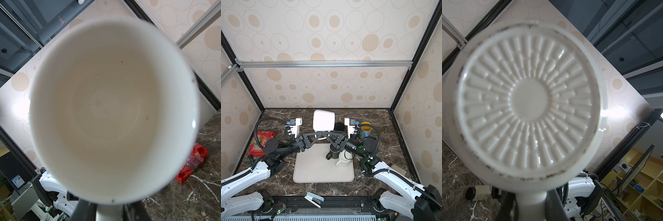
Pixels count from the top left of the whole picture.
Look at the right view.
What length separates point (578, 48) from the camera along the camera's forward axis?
0.231 ft

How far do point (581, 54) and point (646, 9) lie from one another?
9.924 feet

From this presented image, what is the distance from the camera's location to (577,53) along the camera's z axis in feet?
0.231

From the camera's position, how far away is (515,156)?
5.9 cm

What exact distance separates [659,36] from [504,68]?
122.99 inches

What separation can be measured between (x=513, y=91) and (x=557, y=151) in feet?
0.122

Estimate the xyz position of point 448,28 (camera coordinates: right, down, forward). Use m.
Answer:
(-0.460, -0.341, 0.472)

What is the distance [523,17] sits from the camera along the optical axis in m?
0.701

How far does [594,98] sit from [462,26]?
0.778 m

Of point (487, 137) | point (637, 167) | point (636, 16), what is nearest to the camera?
point (487, 137)

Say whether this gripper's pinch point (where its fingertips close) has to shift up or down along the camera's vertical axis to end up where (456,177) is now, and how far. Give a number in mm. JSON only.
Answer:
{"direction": "down", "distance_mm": 223}

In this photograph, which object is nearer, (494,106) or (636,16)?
(494,106)

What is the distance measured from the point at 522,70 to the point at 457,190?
0.608 metres

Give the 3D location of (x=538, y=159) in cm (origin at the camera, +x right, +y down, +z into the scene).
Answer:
(-0.8, 2.3, 6.2)

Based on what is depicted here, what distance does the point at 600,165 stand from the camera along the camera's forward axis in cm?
77.4

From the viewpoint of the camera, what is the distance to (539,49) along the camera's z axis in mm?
67

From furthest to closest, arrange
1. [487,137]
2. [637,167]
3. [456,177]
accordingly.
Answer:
[637,167], [456,177], [487,137]

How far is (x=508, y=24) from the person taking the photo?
60 mm

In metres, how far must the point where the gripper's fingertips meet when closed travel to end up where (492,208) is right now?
0.619

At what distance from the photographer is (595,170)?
769 millimetres

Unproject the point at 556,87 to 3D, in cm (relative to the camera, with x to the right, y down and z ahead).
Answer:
(0.1, -1.2, 6.9)

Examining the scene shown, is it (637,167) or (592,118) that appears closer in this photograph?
(592,118)

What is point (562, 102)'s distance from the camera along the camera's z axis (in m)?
0.070

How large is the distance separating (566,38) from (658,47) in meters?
3.193

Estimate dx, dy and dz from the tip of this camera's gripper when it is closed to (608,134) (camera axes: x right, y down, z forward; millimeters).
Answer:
(331, 79, 695)

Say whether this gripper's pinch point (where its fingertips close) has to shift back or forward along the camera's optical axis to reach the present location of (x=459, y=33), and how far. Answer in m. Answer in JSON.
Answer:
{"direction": "forward", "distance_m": 0.441}
